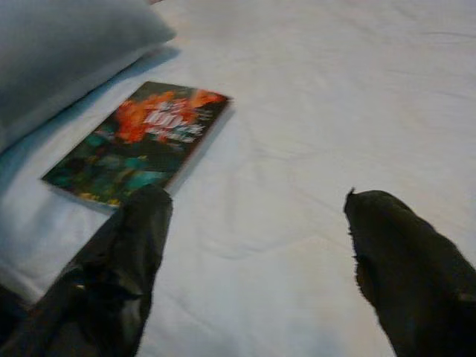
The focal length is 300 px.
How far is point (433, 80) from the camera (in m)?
0.44
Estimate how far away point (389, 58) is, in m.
0.48
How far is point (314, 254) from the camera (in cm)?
27.7
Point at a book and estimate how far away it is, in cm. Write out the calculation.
Location: (137, 141)
Opposite edges: (84, 201), (203, 90)
Size in the image = √((203 - 84)² + (201 - 90)²) = 163 px
Actual size ≈ 20.7 cm
Depth = focal length · actual size / size in the image = 300 · 20.7 / 163 = 38.1 cm
